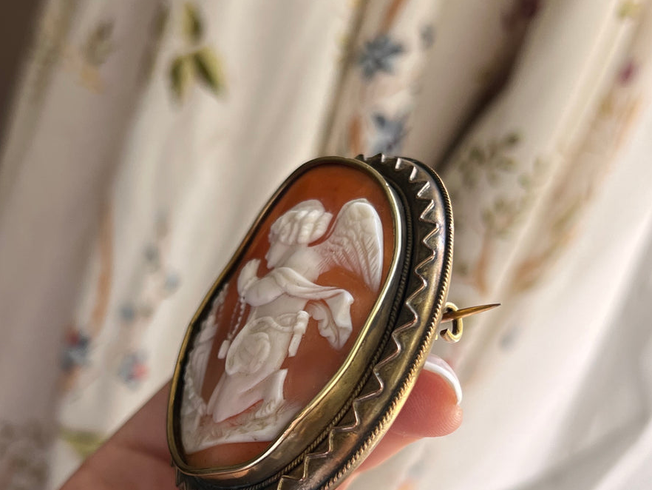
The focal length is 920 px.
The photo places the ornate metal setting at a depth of 11.4cm.
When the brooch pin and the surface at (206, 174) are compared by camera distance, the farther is the surface at (206, 174).
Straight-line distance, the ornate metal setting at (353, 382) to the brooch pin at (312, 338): 0.8cm.
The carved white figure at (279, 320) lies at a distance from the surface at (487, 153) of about 5.7cm.
